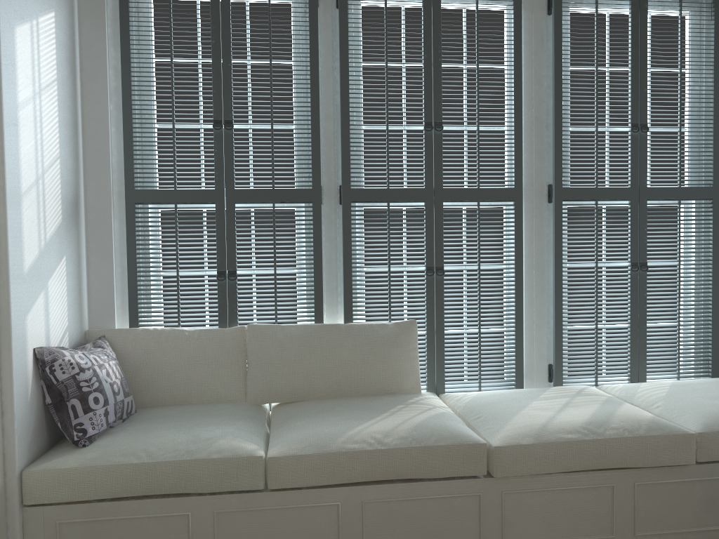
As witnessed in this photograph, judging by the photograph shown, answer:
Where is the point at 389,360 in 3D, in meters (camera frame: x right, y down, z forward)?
(0.13, 0.40, 2.76)

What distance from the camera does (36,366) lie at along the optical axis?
2.16m

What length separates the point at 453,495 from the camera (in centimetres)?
219

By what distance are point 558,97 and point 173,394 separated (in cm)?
222

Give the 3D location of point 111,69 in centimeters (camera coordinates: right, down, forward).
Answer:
(-110, -89, 276)

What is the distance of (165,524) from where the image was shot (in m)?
2.08

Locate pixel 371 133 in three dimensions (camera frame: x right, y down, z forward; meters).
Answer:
(0.05, -0.62, 2.86)

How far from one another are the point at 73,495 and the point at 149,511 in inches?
9.8

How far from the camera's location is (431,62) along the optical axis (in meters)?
2.88

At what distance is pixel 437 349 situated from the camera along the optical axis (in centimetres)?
293

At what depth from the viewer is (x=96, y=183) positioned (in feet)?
8.99

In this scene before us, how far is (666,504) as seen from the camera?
2301mm

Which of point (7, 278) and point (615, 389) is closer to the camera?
point (7, 278)

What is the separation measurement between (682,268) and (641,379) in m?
0.58

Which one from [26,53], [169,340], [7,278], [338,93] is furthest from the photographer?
[338,93]

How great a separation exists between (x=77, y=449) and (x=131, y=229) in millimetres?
1001

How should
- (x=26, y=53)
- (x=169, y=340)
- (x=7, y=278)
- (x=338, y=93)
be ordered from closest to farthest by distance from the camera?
(x=7, y=278)
(x=26, y=53)
(x=169, y=340)
(x=338, y=93)

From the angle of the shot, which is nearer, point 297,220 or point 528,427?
point 528,427

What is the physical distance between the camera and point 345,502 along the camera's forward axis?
2149 millimetres

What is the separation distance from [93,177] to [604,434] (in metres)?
2.34

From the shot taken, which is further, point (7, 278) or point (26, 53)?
point (26, 53)

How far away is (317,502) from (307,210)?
1327mm

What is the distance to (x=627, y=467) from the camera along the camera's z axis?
7.38 ft
